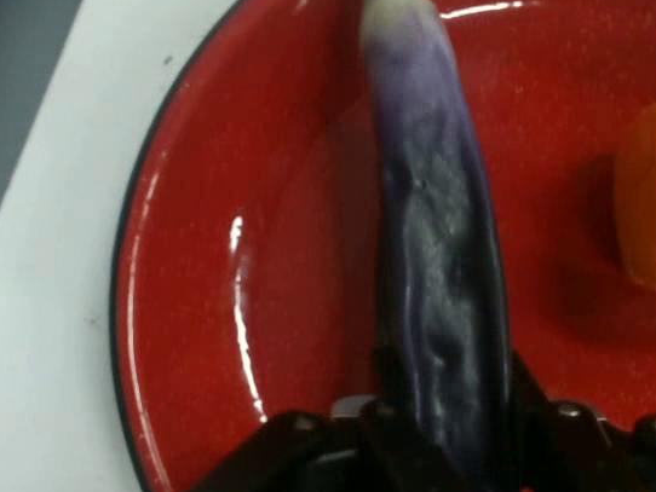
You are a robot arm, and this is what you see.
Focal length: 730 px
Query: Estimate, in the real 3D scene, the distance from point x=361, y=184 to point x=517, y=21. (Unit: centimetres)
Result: 7.3 cm.
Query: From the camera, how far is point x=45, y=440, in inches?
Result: 9.5 in.
